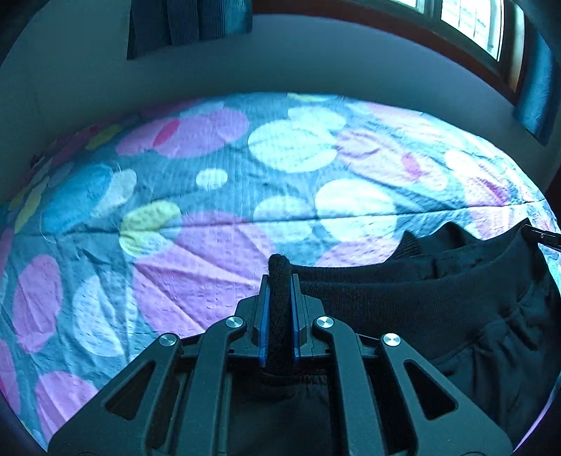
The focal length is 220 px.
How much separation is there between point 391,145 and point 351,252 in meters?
0.215

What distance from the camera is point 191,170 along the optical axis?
0.241 meters

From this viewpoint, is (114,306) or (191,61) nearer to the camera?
(114,306)

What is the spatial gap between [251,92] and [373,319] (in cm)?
58.9

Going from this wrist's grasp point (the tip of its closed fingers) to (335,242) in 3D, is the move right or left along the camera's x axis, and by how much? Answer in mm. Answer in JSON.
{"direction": "right", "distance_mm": 48}

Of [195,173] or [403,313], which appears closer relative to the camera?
[403,313]

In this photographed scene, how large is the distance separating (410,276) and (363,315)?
6.5 centimetres

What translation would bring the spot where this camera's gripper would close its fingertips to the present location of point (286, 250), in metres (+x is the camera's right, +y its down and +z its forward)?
(0.004, -0.016, 0.053)

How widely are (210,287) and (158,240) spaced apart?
7.4cm

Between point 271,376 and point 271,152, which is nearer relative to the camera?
point 271,376

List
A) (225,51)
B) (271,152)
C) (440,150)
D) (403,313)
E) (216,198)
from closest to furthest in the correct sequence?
(403,313) → (216,198) → (271,152) → (440,150) → (225,51)

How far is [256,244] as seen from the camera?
185 mm

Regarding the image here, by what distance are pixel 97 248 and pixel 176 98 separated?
1.679 feet

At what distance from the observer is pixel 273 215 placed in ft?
0.671

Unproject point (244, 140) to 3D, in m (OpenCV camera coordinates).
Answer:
(-0.051, -0.120, 0.274)

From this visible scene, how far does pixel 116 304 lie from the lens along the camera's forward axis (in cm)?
14.0

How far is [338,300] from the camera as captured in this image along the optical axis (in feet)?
0.425

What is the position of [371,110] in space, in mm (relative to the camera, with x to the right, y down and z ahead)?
(178, -236, 359)

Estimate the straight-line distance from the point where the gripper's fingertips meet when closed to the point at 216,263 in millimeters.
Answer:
69

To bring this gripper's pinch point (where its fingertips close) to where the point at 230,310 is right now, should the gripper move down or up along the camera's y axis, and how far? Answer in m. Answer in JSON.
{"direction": "down", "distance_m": 0.026}

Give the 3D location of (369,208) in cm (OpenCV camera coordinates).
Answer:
(9.2, -2.2, 21.6)

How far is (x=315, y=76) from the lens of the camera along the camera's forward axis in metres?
0.475

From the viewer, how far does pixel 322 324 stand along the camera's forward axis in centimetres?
7.6

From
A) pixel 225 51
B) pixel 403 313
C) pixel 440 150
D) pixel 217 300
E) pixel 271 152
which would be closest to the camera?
pixel 403 313

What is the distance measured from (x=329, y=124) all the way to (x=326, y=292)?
10.73 inches

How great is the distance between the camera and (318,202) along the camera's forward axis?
0.216 meters

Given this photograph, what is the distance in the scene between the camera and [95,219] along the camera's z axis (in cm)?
19.0
